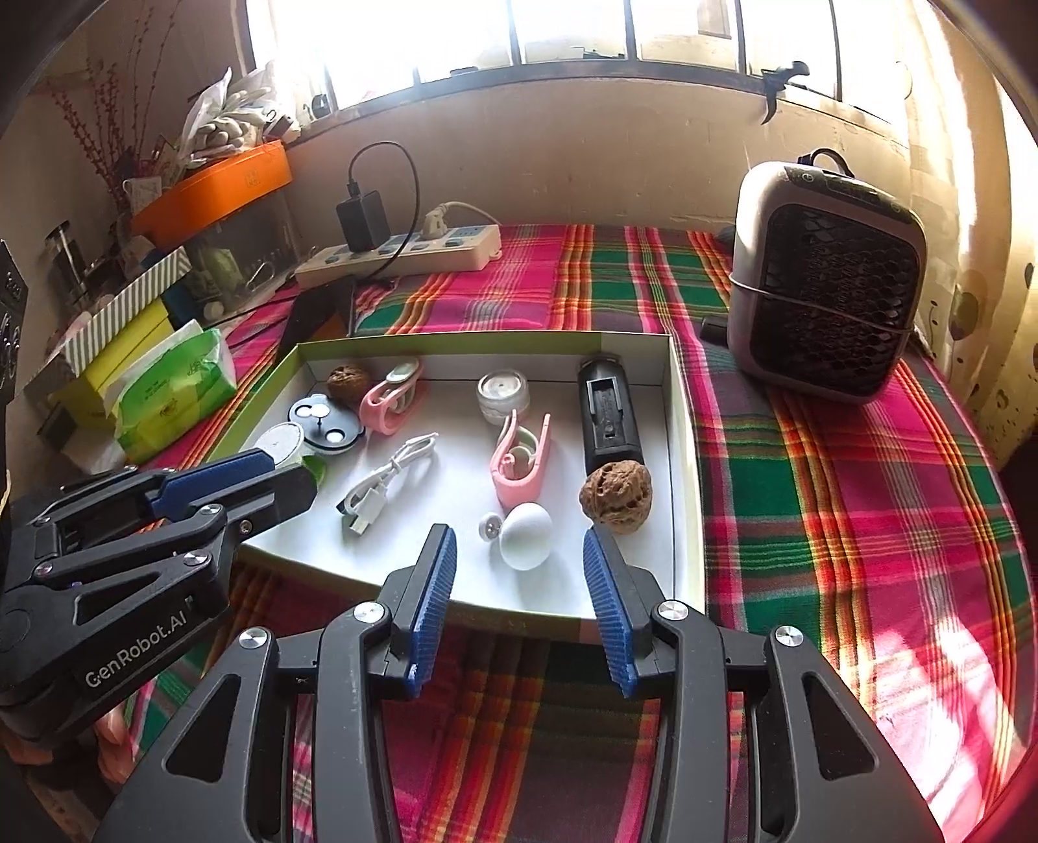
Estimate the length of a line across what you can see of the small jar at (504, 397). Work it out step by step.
Real size ~ 2.6 cm
Edge pixels: (478, 403), (529, 392)
Apparent size = sqrt((529 - 478)**2 + (403 - 392)**2) = 52 px
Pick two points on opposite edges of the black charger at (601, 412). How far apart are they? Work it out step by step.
Real size ~ 2.5 cm
Edge pixels: (581, 416), (632, 407)
Apparent size = sqrt((632 - 581)**2 + (416 - 407)**2) = 52 px
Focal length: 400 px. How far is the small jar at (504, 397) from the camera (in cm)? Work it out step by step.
Depth = focal length * real size / apparent size = 400 * 2.6 / 52 = 20.0 cm
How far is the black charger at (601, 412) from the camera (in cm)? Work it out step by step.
Depth = focal length * real size / apparent size = 400 * 2.5 / 52 = 19.2 cm
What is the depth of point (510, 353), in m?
0.220
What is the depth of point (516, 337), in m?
0.213
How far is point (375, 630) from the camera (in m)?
0.072
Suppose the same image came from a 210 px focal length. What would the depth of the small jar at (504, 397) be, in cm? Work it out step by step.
Depth = focal length * real size / apparent size = 210 * 2.6 / 52 = 10.5 cm
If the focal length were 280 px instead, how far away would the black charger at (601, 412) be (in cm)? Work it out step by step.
Depth = focal length * real size / apparent size = 280 * 2.5 / 52 = 13.5 cm
